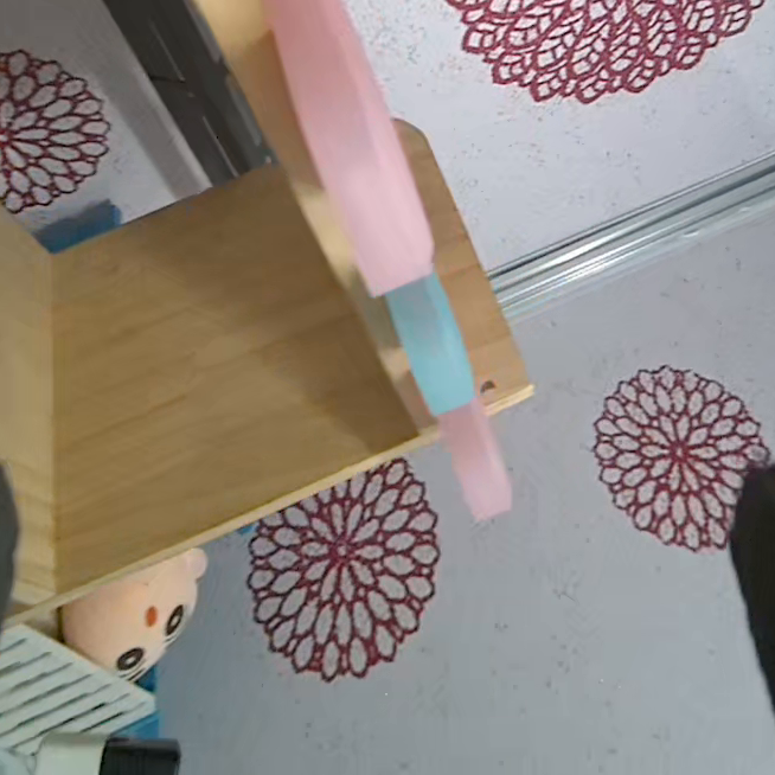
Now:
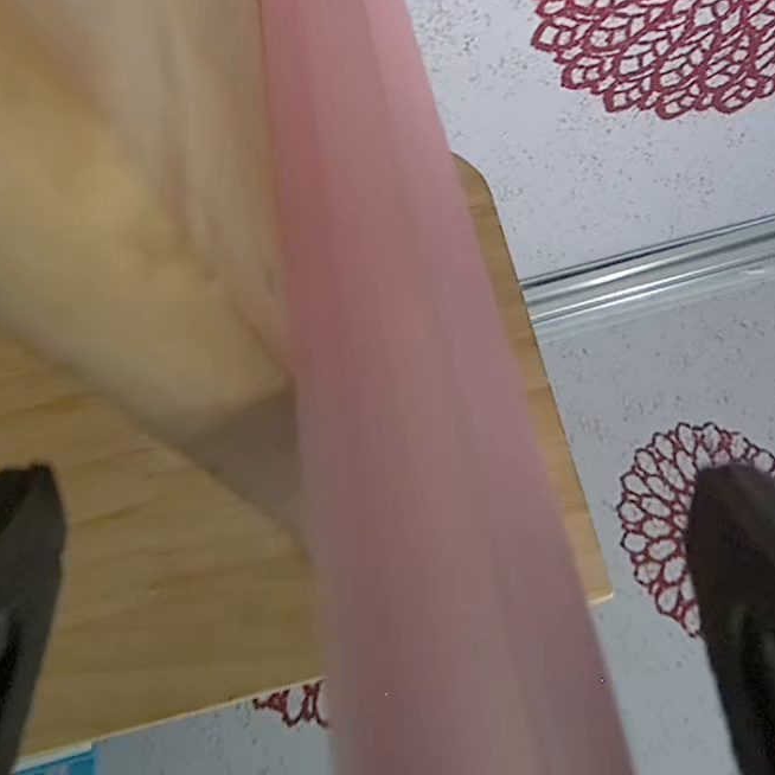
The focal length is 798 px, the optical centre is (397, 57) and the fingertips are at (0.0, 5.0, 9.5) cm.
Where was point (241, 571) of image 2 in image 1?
[271, 420]
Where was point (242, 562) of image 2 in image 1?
[272, 414]
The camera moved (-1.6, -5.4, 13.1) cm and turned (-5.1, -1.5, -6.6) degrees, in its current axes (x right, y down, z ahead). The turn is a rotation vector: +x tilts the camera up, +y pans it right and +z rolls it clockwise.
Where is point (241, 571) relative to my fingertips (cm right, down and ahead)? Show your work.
Same point in image 1: (271, 420)
Lens distortion: small
Without the rotation = (271, 420) rotated by (5.1, 1.5, 6.6) degrees = (261, 321)
Disparity in y = 321 − 571 = -250 px
Pixels from centre = 321 − 57 = 264 px
Depth = (focal length × move down − pixels from centre × move ahead) / disparity = (798 × (-5.4) − 264 × 13.1) / (-250) = (-4309.2 − 3458.4) / (-250) = -7767.6 / (-250) = 31.1 cm
Right of the camera ≈ -6.1 cm
Down from the camera ≈ 18.8 cm
Offset = (right, down, depth) − fingertips = (-6.1, 18.8, 31.1) − (0.0, 5.0, 9.5) = (-6.1, 13.8, 21.6) cm
Would the fingertips close on that exact spot? no
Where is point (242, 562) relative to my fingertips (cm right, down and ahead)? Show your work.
Same point in image 1: (272, 414)
Lens distortion: small
Without the rotation = (272, 414) rotated by (5.1, 1.5, 6.6) degrees = (263, 316)
Disparity in y = 316 − 562 = -246 px
Pixels from centre = 316 − 57 = 259 px
Depth = (focal length × move down − pixels from centre × move ahead) / disparity = (798 × (-5.4) − 259 × 13.1) / (-246) = (-4309.2 − 3392.9) / (-246) = -7702.1 / (-246) = 31.3 cm
Right of the camera ≈ -6.0 cm
Down from the camera ≈ 18.6 cm
Offset = (right, down, depth) − fingertips = (-6.0, 18.6, 31.3) − (0.0, 5.0, 9.5) = (-6.0, 13.6, 21.8) cm
Would the fingertips close on that exact spot? no
